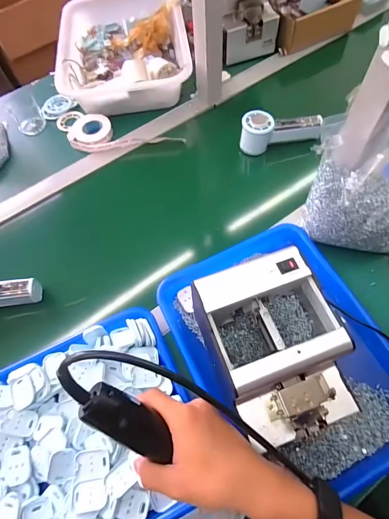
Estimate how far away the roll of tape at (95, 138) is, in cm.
65.4
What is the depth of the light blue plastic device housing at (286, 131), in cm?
61.3
